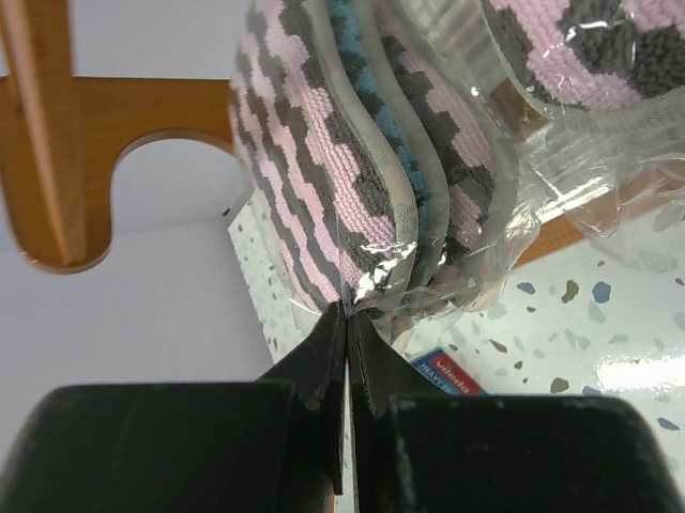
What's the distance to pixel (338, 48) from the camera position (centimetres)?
It's about 14 centimetres away.
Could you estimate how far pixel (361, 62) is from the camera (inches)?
Estimated at 5 inches.
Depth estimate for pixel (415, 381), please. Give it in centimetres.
Close to 8 centimetres.
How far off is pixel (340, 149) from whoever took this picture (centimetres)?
Roughly 14 centimetres from the viewpoint.
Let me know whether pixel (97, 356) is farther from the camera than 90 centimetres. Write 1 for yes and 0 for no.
0
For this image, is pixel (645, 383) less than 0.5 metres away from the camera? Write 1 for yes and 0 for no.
1
